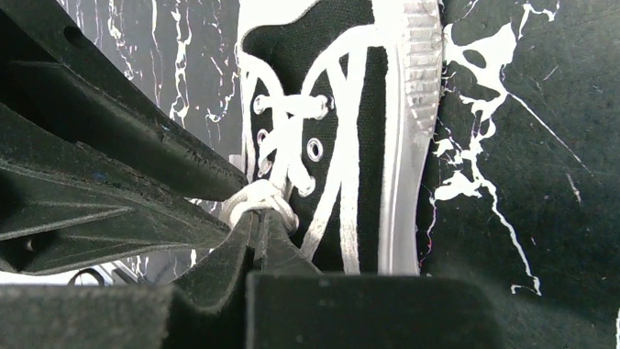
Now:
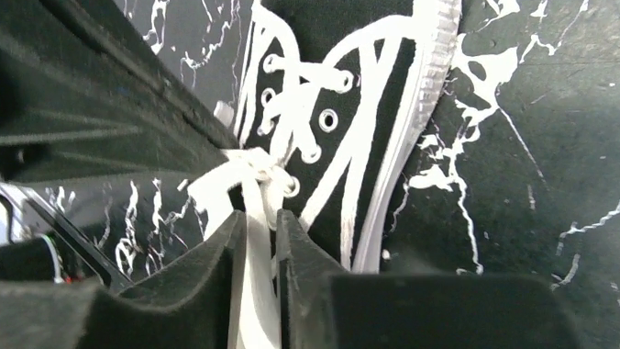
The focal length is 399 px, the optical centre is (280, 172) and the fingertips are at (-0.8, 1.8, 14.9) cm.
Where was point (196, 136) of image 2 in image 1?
[186, 206]
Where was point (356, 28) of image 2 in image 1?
[321, 50]
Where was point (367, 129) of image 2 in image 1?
[351, 151]
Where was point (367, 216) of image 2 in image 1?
[380, 242]
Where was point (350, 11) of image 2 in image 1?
[317, 34]
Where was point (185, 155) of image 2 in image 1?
[180, 227]
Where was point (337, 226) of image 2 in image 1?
[339, 259]
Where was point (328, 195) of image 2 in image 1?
[324, 226]
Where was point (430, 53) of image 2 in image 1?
[407, 55]
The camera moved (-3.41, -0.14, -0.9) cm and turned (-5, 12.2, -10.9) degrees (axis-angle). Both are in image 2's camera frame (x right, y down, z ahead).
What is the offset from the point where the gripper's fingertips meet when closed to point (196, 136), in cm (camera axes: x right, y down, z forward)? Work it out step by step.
In image 1: (186, 206)
Lens distortion: small
Corrected for the turn = (186, 206) rotated by (5, -12.2, 10.9) degrees = (89, 144)
Disparity in x = 89 - 196 = -107 px
Pixels from centre = 89 - 280 = -191 px
Depth = (focal length × move right - pixels from centre × move ahead) / disparity = (399 × (-3.41) - (-191) × (-0.9)) / (-107) = (-1360.59 - 171.9) / (-107) = -1532.49 / (-107) = 14.3 cm
Right of the camera = (x - centre x) × depth / focal length = (196 - 280) × 14.3 / 399 = -3.0 cm
Down from the camera = (y - centre y) × depth / focal length = (136 - 172) × 14.3 / 399 = -1.3 cm
From the fingertips = (right, down, depth) - fingertips = (-3.0, -1.3, 14.3) - (-0.8, 1.8, 14.9) = (-2.2, -3.1, -0.6) cm
If I closed now, would that point be between the fingertips? no
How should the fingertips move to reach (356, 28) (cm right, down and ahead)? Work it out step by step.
In image 1: (321, 50)
Lens distortion: small
Corrected for the turn = (321, 50) rotated by (5, -12.2, 10.9) degrees = (262, 14)
Disparity in x = 262 - 356 = -94 px
Pixels from centre = 262 - 280 = -18 px
Depth = (focal length × move right - pixels from centre × move ahead) / disparity = (399 × (-3.41) - (-18) × (-0.9)) / (-94) = (-1360.59 - 16.2) / (-94) = -1376.79 / (-94) = 14.6 cm
Right of the camera = (x - centre x) × depth / focal length = (356 - 280) × 14.6 / 399 = 2.8 cm
Down from the camera = (y - centre y) × depth / focal length = (28 - 172) × 14.6 / 399 = -5.3 cm
From the fingertips = (right, down, depth) - fingertips = (2.8, -5.3, 14.6) - (-0.8, 1.8, 14.9) = (3.6, -7.1, -0.3) cm
If I closed now, would that point be between the fingertips? no
